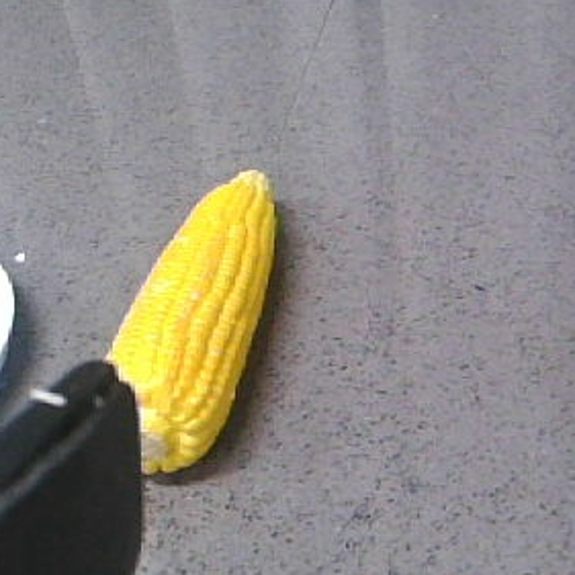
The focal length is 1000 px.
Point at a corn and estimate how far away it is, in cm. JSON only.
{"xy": [179, 348], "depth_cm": 37.5}
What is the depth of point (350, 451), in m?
0.387
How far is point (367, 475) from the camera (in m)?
0.377
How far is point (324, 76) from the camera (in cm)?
66.3
